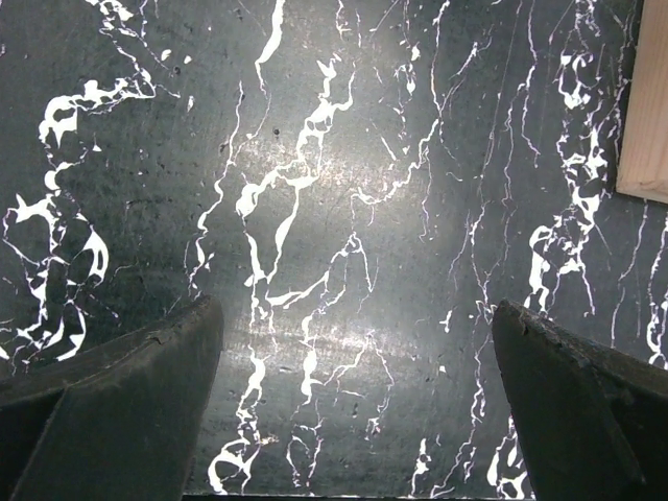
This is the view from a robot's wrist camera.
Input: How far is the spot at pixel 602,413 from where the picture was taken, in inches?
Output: 3.1 inches, roughly.
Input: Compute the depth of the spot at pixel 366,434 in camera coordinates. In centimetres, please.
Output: Somewhere near 30.9 centimetres.
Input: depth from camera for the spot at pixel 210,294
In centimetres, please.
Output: 27.6 centimetres from the camera.
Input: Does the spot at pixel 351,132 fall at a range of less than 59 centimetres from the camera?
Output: Yes
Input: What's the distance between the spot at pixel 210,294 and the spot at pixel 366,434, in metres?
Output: roughly 0.143 metres
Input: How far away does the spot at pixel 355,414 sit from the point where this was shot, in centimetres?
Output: Roughly 30.6 centimetres from the viewpoint.
